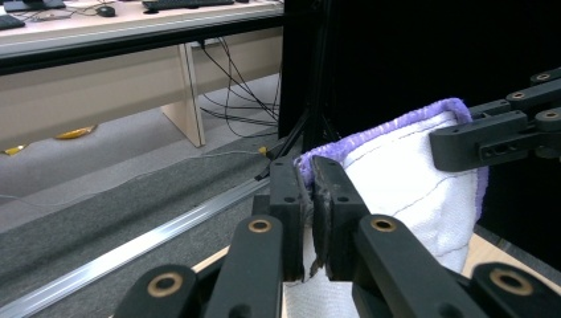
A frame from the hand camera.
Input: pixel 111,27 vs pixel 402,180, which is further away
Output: Pixel 111,27.
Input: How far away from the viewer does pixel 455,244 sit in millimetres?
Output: 145 mm.
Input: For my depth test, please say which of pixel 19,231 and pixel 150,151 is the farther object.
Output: Pixel 150,151.
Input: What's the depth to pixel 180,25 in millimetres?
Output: 905 mm.
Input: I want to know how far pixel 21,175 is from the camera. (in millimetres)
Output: 1455 mm.
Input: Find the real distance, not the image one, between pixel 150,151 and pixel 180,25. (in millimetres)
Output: 953 mm.
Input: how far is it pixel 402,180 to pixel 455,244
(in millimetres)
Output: 44 mm.
